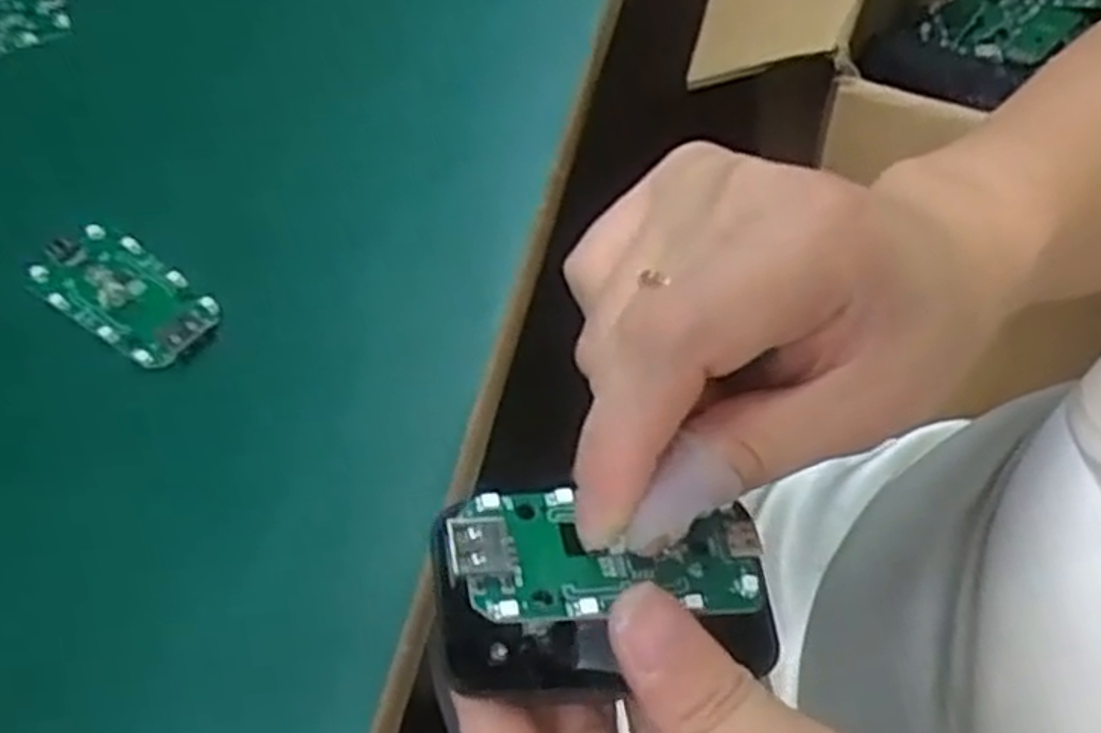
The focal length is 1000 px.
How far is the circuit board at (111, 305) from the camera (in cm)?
30.7
